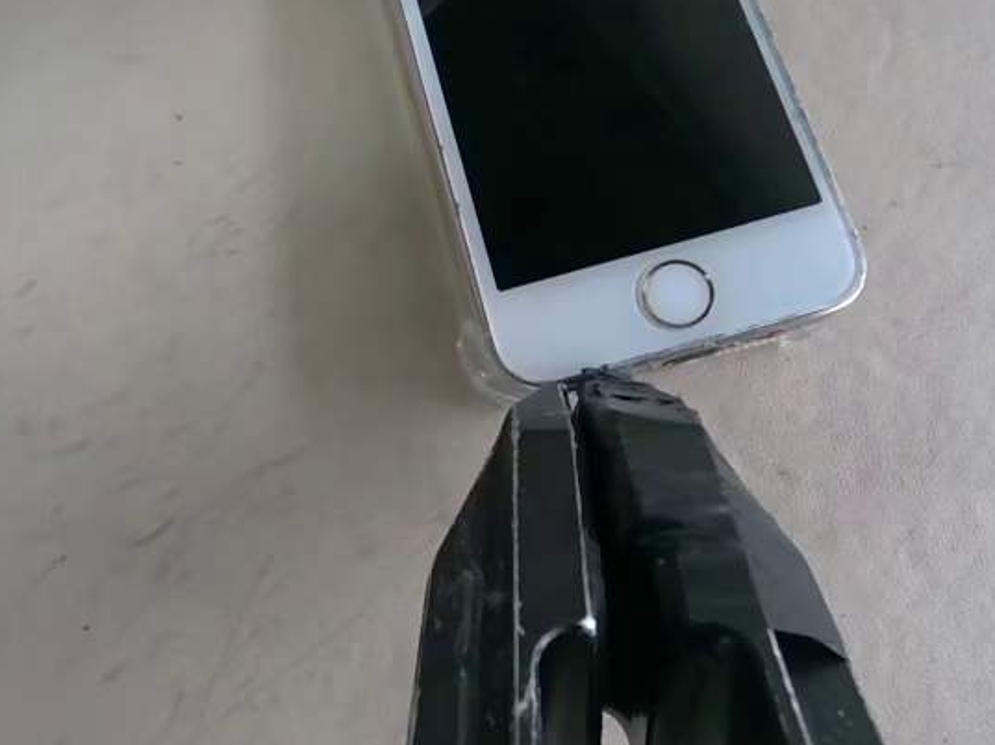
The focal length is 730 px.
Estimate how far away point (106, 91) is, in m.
0.13
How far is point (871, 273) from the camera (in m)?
0.12
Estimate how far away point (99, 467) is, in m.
0.12
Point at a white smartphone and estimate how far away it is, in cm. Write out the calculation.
Location: (649, 212)
Endpoints: (439, 156), (778, 60)
Apparent size = √((778 - 439)² + (156 - 60)²) = 352 px
Physical size ≈ 5.7 cm
Depth = focal length · physical size / apparent size = 730 · 5.7 / 352 = 11.8 cm
